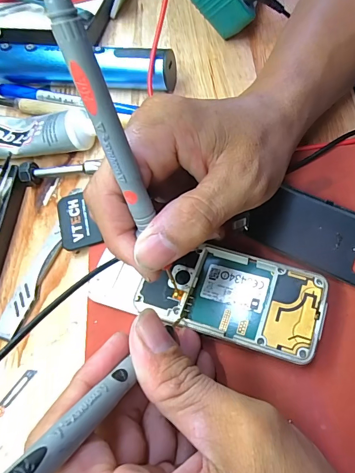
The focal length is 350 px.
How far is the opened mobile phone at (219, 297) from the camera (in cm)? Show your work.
Edges: (141, 281), (320, 338)
True size across the view ~ 10.1 cm
Size in the image = sqrt((320 - 141)**2 + (338 - 281)**2) = 188 px
Distance = focal length * true size / size in the image = 350 * 10.1 / 188 = 18.8 cm
